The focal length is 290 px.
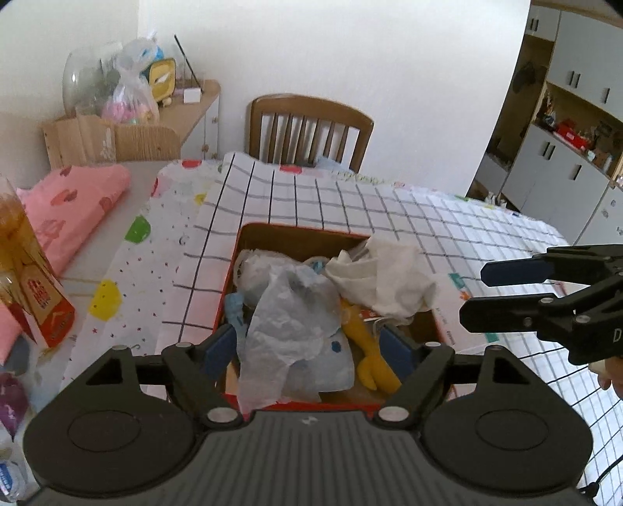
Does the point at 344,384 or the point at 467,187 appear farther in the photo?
the point at 467,187

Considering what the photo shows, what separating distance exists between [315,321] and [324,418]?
0.173m

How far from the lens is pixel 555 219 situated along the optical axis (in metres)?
1.732

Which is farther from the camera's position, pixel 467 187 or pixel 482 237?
pixel 467 187

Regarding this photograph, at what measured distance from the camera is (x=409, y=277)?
219 millimetres

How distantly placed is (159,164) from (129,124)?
0.114 m

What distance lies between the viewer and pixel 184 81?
80.8cm

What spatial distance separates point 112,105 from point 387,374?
2.195 ft

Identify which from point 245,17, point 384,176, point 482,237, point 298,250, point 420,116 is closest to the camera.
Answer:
point 298,250

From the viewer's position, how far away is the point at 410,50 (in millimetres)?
893

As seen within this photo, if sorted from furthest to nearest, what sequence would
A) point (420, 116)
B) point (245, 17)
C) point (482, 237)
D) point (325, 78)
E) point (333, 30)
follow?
point (420, 116)
point (325, 78)
point (333, 30)
point (245, 17)
point (482, 237)

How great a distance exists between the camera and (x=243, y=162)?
464 millimetres

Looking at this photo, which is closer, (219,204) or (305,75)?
(219,204)

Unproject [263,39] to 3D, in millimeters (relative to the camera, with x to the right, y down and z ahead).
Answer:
(-164, -804, 832)

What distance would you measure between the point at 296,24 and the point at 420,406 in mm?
1162

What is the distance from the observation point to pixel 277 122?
103.4cm

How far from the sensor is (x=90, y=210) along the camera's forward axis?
1.063 ft

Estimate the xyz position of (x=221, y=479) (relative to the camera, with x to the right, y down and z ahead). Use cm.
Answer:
(-1.5, 3.9, 3.9)

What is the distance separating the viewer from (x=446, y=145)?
47.40 inches

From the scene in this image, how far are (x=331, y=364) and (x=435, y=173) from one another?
134.4 cm

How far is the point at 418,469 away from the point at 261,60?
1.166 metres

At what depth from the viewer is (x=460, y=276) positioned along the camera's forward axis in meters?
0.355

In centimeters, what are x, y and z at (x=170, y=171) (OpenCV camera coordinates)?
(-23.3, -15.0, 44.1)
